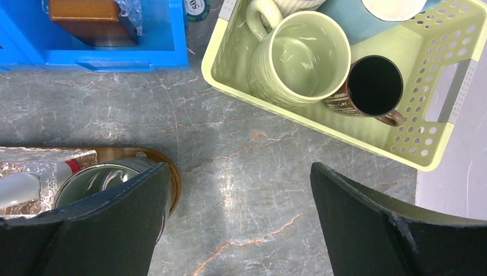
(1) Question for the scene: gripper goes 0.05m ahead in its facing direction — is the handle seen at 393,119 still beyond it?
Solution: Yes
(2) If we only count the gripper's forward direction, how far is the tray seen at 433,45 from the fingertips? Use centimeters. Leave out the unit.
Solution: 23.7
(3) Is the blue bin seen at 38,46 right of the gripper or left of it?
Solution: left
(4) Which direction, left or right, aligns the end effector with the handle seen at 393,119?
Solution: right
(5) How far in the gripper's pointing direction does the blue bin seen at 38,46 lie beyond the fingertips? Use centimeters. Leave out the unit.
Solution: 13.3
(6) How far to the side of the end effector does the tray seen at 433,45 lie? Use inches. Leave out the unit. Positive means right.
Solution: +10.6
